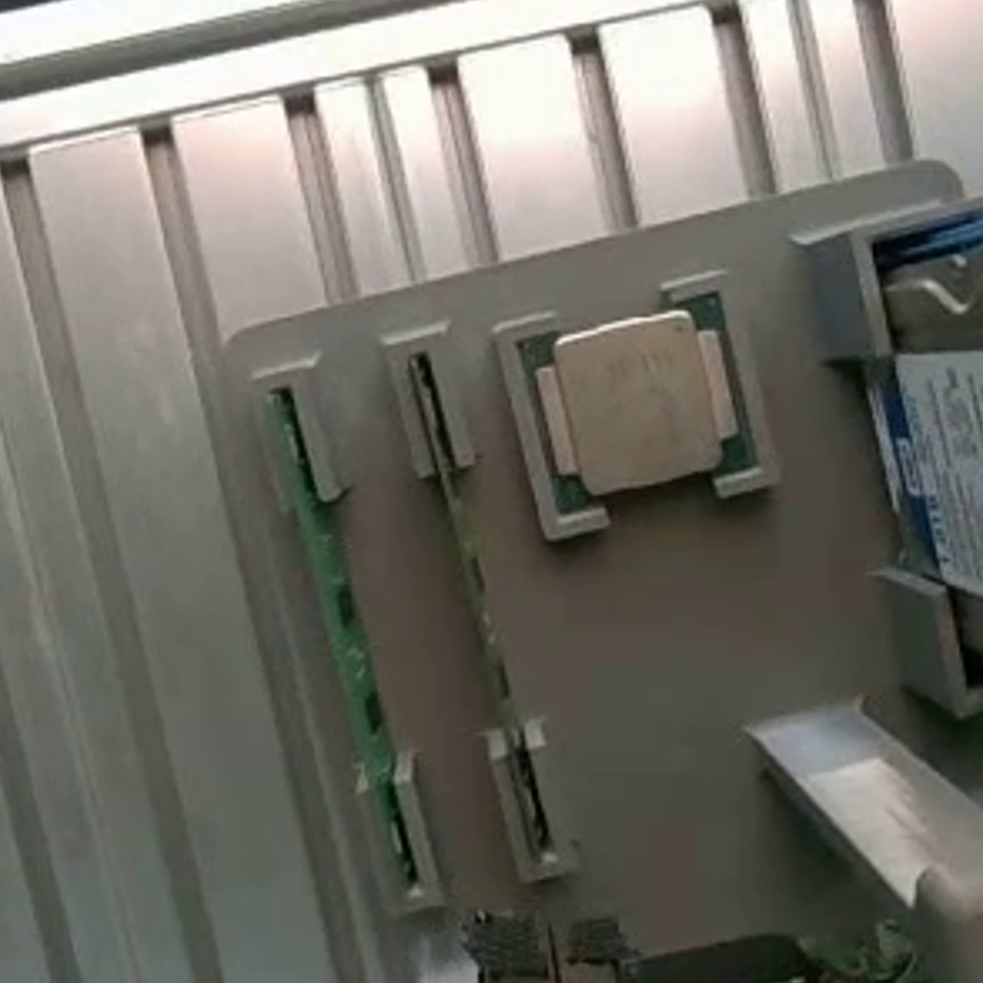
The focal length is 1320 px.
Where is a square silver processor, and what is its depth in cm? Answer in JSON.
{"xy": [636, 416], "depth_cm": 34.7}
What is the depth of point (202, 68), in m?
0.36
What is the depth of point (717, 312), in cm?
34.9
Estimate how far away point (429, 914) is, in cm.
36.4
